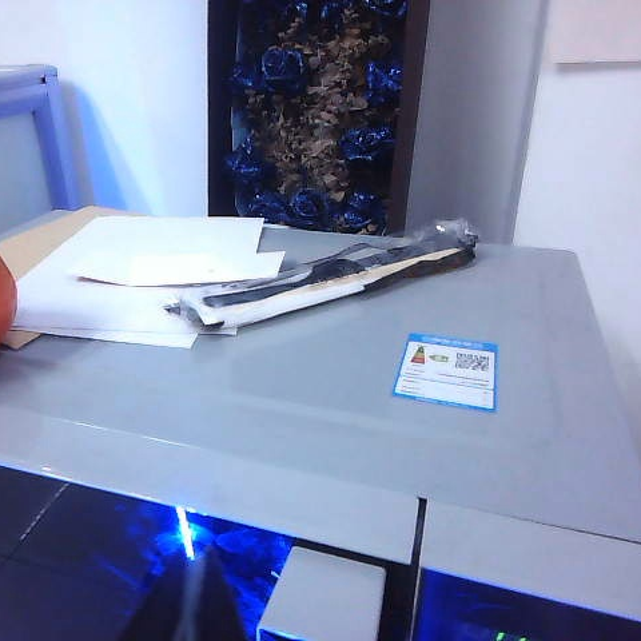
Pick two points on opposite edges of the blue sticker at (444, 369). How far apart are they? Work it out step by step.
Actual size ≈ 4.5 cm
Endpoints: (400, 362), (497, 378)
Size in pixels = sqrt((497 - 400)^2 + (378 - 362)^2) = 98 px
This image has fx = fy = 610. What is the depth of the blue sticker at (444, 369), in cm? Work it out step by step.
Depth = focal length * actual size / size in pixels = 610 * 4.5 / 98 = 28.0 cm
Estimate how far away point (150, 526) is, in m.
0.23
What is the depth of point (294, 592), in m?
0.20
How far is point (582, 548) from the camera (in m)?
0.20
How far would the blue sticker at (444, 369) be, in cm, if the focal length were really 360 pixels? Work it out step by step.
Depth = focal length * actual size / size in pixels = 360 * 4.5 / 98 = 16.5 cm
